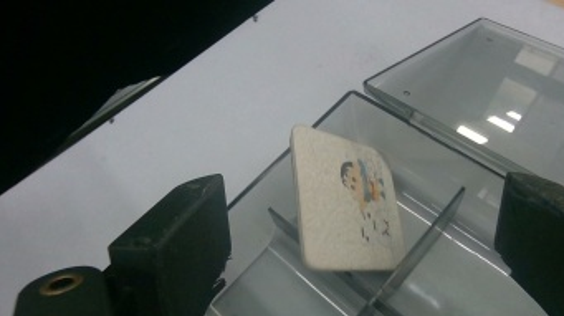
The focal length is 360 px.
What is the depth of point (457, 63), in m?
0.220
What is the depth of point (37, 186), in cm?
21.4
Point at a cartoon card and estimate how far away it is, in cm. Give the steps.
Position in the image: (351, 234)
Endpoints: (342, 140), (354, 269)
Size in the image = √((354 - 342)² + (269 - 140)²) = 130 px
True size ≈ 5.4 cm
Depth = focal length × true size / size in the image = 360 × 5.4 / 130 = 15.0 cm
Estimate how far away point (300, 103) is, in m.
0.221
